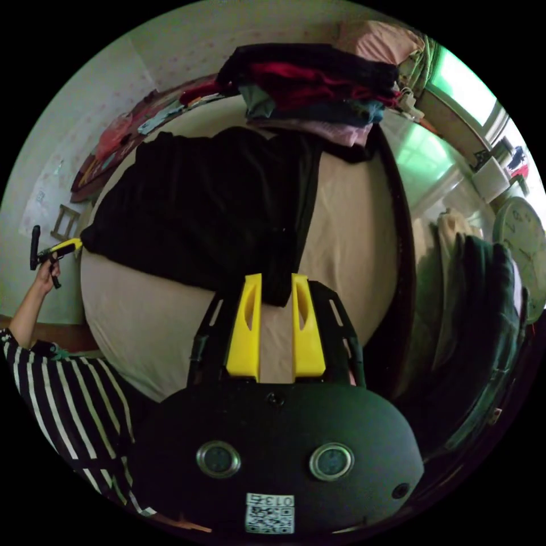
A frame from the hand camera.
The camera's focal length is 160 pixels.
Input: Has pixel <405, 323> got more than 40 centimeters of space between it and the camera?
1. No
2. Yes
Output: 1. No
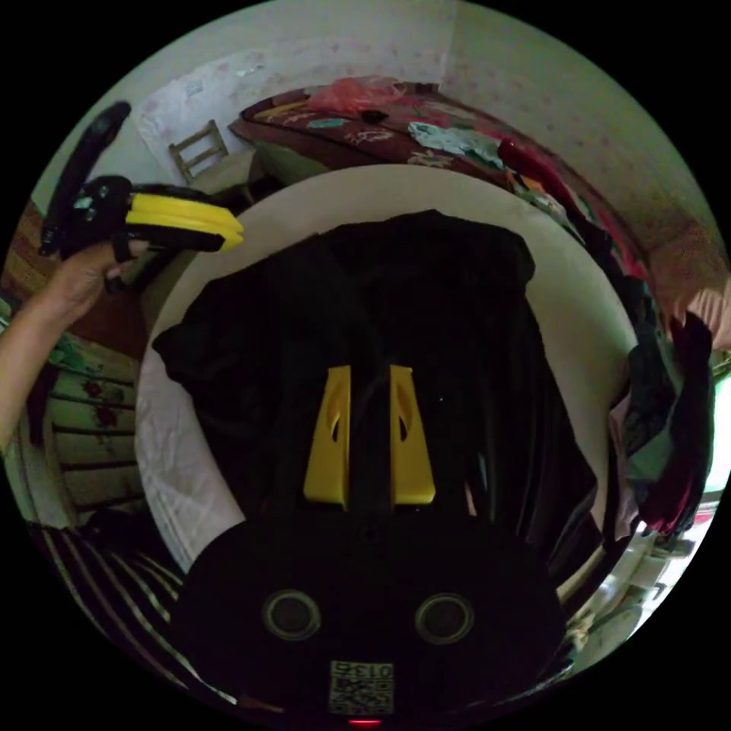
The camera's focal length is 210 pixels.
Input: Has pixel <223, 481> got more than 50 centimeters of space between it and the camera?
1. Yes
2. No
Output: 2. No
